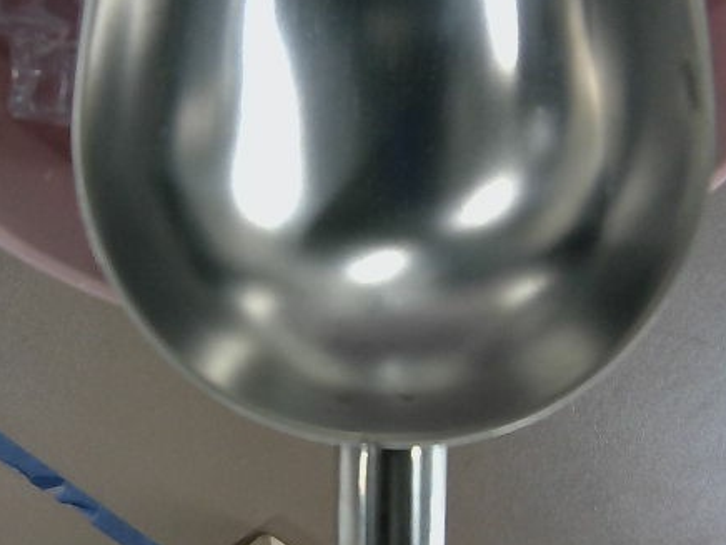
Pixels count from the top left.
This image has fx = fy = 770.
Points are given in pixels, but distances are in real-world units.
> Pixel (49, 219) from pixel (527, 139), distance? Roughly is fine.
My estimate is 9 cm.
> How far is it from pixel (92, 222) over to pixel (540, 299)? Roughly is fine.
Approximately 8 cm.
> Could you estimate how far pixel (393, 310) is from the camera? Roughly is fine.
That's 13 cm.
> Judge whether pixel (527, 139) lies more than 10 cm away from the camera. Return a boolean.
True
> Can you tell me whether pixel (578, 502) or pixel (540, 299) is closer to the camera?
Closer: pixel (540, 299)
